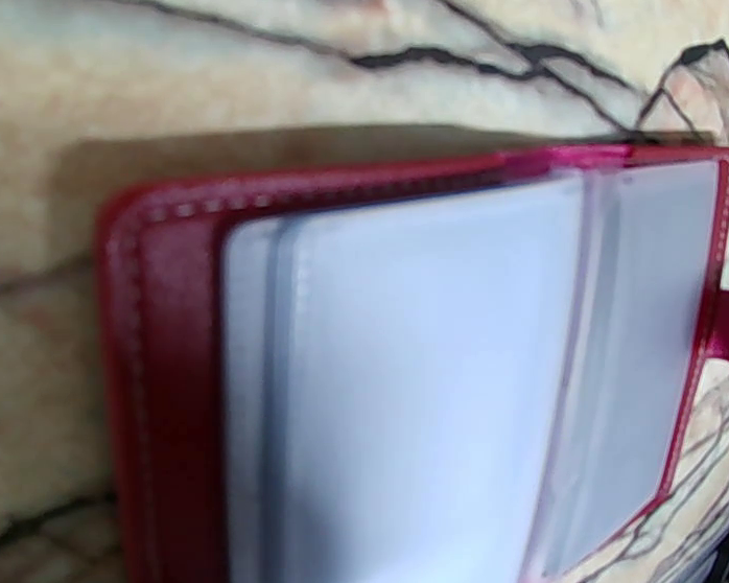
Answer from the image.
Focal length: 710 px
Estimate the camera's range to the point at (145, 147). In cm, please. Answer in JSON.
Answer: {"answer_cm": 7.1}
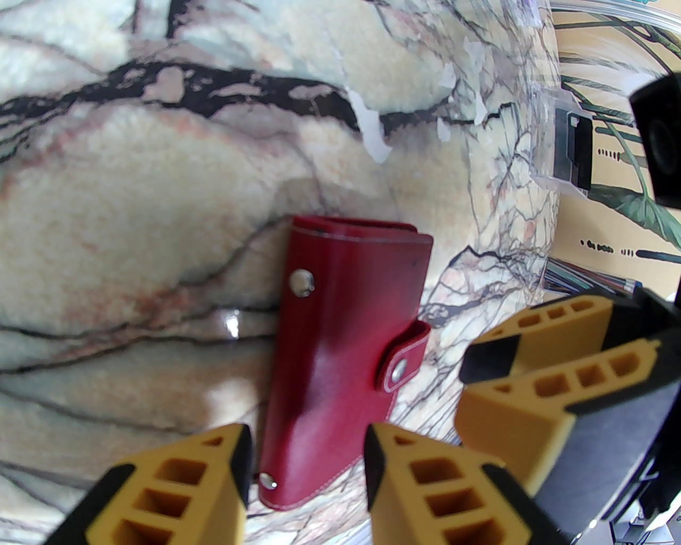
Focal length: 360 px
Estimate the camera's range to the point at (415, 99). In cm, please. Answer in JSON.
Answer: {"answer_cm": 13.0}
